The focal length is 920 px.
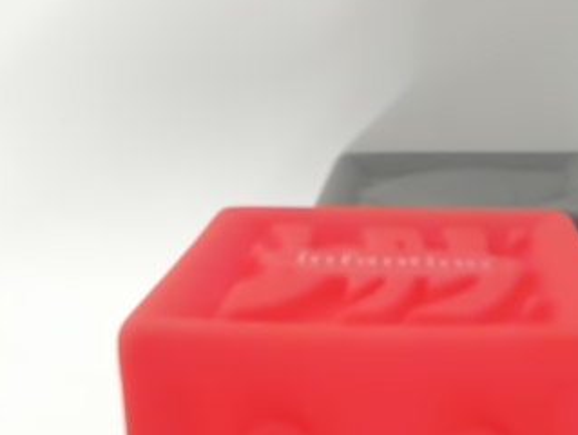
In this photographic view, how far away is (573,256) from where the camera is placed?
4.62 inches

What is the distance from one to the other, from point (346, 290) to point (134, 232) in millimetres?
107

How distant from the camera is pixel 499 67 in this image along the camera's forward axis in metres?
0.189

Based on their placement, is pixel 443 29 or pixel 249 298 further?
pixel 443 29

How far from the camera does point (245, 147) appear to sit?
7.88 inches

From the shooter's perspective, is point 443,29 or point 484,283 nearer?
point 484,283

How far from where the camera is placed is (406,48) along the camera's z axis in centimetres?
19.1

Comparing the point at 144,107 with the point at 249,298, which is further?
the point at 144,107

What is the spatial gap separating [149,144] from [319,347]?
0.114m

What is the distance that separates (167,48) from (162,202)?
33mm

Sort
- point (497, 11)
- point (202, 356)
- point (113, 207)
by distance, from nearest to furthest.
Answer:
1. point (202, 356)
2. point (497, 11)
3. point (113, 207)

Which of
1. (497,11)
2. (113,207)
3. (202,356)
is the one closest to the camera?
(202,356)

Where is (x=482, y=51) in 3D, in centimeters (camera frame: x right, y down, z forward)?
(4.0, -3.4, 18.9)

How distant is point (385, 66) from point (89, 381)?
9.9cm

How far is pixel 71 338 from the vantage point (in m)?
0.216

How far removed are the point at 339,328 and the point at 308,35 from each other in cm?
10.6

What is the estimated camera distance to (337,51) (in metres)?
0.193

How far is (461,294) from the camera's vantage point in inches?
4.21

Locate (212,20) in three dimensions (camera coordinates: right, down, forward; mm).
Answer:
(-15, -40, 195)

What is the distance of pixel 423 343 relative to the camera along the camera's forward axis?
0.096 meters

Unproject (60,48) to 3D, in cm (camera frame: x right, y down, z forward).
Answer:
(-4.6, -3.4, 20.1)

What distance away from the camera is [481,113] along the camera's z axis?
0.628 ft

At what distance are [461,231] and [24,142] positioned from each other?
0.112 meters
